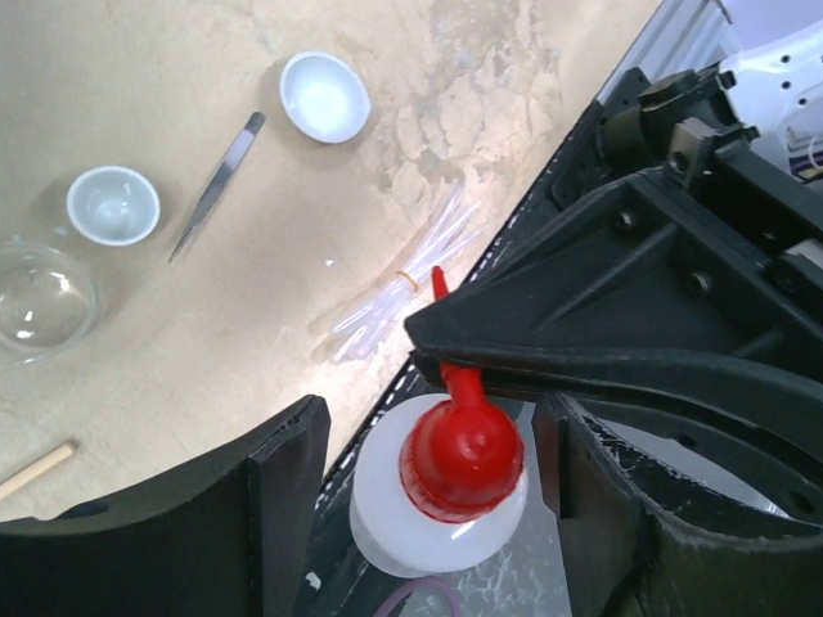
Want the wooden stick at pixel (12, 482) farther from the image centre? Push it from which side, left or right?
right
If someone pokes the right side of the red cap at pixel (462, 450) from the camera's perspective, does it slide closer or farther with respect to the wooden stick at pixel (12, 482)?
closer
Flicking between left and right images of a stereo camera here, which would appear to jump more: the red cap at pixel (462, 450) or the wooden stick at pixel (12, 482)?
the red cap
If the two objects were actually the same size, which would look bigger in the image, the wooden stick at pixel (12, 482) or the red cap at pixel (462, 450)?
the red cap
